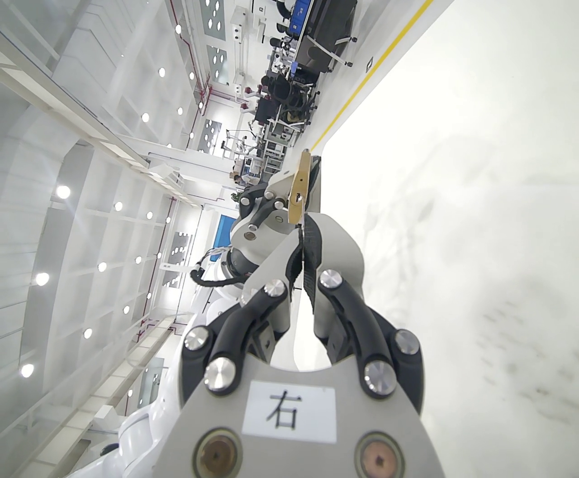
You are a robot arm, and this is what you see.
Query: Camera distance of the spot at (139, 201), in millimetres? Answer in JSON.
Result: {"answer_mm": 4768}
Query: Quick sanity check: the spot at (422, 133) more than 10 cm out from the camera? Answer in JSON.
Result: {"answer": true}
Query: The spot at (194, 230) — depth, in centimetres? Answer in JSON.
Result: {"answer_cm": 580.9}
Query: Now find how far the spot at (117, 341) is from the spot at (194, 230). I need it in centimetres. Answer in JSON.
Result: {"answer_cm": 302.5}
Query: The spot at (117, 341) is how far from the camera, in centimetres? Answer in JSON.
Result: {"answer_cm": 443.2}
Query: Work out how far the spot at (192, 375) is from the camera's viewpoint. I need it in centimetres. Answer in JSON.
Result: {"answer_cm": 6.3}
